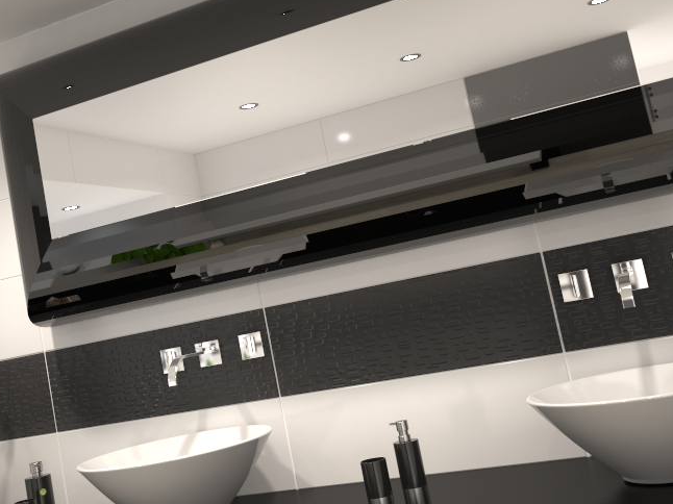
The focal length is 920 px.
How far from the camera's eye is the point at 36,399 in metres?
3.18

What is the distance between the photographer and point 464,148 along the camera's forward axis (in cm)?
240

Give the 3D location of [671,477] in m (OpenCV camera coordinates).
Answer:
(0.72, 0.48, 2.07)

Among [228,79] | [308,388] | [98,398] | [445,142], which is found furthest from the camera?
[98,398]

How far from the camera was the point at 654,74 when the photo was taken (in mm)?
2234

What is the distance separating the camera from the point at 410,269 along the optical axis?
2.71 meters

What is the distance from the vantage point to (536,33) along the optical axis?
2327mm

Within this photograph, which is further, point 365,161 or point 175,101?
point 175,101

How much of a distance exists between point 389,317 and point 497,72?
0.79 metres

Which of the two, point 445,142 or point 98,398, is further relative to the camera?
point 98,398

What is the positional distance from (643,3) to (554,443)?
3.83 feet

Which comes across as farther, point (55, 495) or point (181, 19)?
point (55, 495)

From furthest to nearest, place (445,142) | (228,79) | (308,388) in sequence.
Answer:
(308,388)
(228,79)
(445,142)

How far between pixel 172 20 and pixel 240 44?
0.92 ft

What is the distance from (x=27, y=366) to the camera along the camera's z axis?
126 inches

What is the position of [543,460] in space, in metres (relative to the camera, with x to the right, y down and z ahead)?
(0.56, 0.57, 2.59)

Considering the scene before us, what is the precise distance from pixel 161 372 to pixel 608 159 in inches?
60.8

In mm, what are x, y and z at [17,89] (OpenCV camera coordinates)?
(-1038, -530, 2917)

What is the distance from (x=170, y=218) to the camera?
2.70 metres

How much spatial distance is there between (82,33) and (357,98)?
1.17 meters

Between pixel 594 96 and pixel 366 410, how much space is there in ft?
3.65

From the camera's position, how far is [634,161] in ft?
7.55

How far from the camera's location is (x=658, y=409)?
195 centimetres
